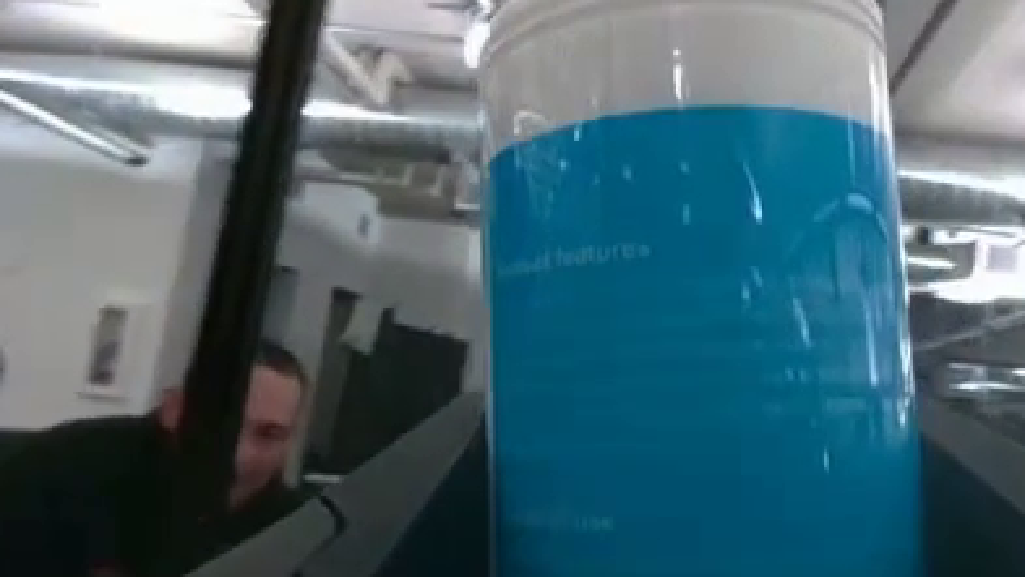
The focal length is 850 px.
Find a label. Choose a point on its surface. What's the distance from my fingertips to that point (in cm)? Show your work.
Where the fingertips would meet: at (691, 426), depth ≈ 10.9 cm
Label: at (710, 507), depth ≈ 7.7 cm
Forward = object depth - fingertip depth = 7.7 - 10.9 = -3.2 cm
Right of the fingertips ≈ -0.1 cm
Down from the fingertips ≈ 0.2 cm
Distance = √(forward² + right² + down²) = √((-3.2)² + (-0.1)² + 0.2²) = 3.2 cm
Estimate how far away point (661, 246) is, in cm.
8.0
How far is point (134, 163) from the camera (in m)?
5.068
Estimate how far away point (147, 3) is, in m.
4.150
